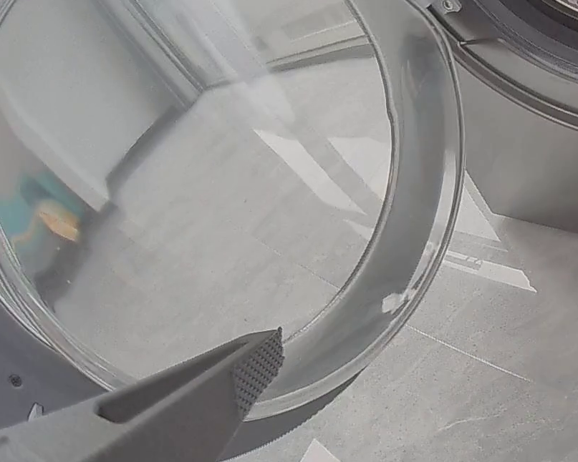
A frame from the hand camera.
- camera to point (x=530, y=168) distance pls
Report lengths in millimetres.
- I'd say 394 millimetres.
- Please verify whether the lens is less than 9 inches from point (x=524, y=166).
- no
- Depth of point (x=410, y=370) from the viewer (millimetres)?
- Somewhere near 565 millimetres.
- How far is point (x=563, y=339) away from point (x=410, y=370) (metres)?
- approx 0.240 metres
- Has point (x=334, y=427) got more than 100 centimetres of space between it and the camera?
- no
